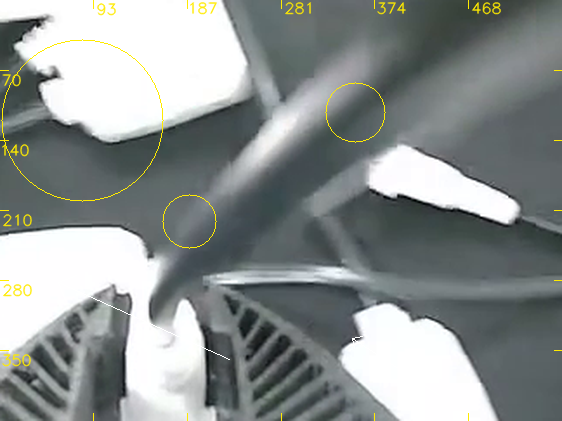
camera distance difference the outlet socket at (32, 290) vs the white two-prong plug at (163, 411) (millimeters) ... 84
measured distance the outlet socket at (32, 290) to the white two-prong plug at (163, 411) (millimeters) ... 97
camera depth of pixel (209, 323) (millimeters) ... 124
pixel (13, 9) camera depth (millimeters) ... 229
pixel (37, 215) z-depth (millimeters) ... 229
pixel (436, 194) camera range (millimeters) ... 227
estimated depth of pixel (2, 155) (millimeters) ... 235
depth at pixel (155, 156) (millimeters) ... 237
